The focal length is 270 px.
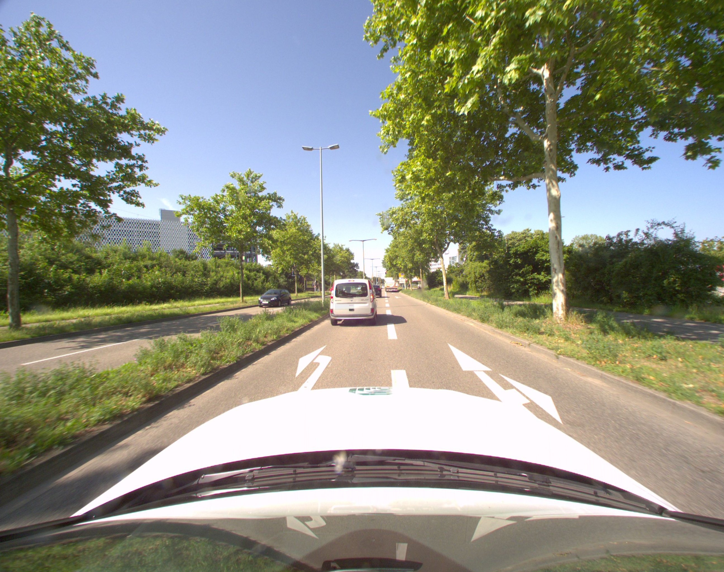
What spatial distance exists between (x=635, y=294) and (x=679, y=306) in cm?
146

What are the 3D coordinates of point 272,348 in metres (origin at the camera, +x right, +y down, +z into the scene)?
(-2.30, 1.55, 6.59)

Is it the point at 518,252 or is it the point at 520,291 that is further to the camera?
the point at 520,291

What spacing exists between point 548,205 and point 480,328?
4209 millimetres

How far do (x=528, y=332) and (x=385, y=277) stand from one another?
67789 millimetres

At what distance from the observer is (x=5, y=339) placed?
7888 mm

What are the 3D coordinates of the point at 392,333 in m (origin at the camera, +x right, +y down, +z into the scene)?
(0.78, 1.51, 8.52)

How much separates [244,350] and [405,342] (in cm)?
384

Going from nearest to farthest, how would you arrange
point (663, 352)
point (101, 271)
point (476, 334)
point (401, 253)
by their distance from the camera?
point (663, 352), point (476, 334), point (101, 271), point (401, 253)

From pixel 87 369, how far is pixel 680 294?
18.9m

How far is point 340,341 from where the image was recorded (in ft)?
24.1

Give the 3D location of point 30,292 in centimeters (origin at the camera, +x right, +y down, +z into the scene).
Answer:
(-2301, 54, 1851)

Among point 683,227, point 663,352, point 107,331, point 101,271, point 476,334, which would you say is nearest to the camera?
point 663,352

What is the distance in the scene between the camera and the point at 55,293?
1976cm

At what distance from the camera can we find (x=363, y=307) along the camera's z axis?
9505 mm

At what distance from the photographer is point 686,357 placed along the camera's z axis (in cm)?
479

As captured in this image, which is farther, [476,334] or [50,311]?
[50,311]

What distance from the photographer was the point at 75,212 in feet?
37.7

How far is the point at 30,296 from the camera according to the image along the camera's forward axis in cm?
1848

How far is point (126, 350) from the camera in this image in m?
6.99

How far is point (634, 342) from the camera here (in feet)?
19.9

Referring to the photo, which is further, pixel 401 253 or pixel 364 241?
pixel 364 241

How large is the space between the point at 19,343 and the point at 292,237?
30662 millimetres
